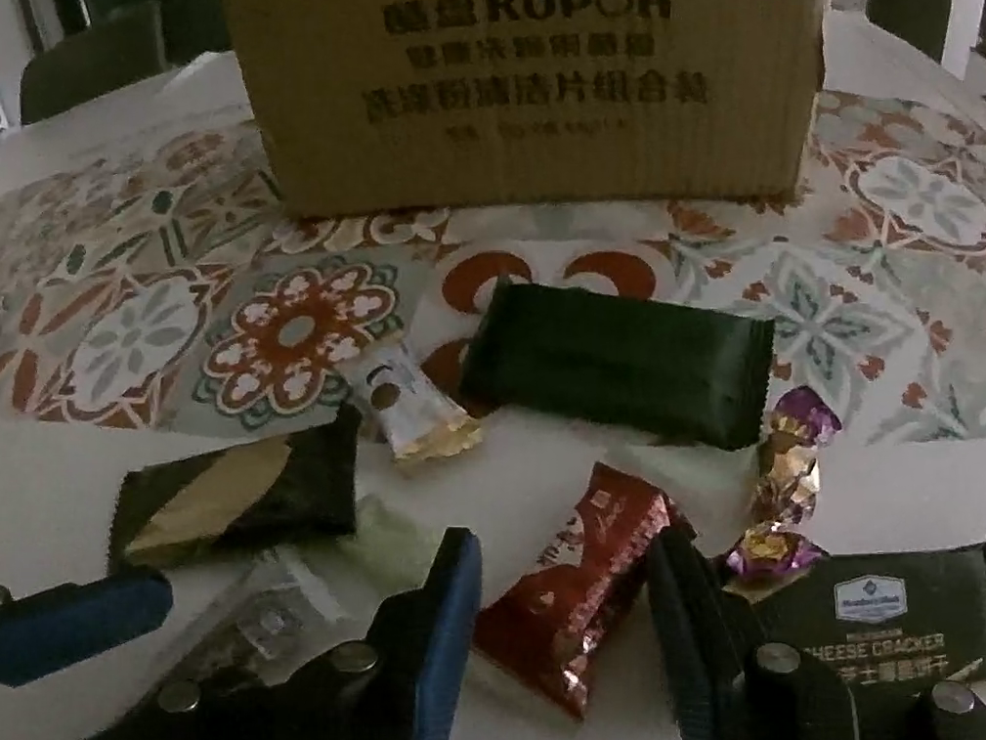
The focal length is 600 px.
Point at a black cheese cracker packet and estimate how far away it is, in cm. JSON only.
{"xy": [275, 491], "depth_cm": 14.1}
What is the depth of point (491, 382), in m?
0.173
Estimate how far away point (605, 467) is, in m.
0.142
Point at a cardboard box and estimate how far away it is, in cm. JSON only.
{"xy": [557, 19], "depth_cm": 18.5}
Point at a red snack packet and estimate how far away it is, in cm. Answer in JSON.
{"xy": [546, 628], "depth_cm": 11.3}
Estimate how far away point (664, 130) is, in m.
0.219
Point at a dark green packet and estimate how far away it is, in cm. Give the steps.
Pixel: (677, 371)
Edge pixels: (474, 338), (767, 388)
Size in pixels = sqrt((767 - 474)**2 + (388 - 338)**2) = 297 px
Real size ~ 8.8 cm
Depth = focal length * real size / size in pixels = 600 * 8.8 / 297 = 17.8 cm
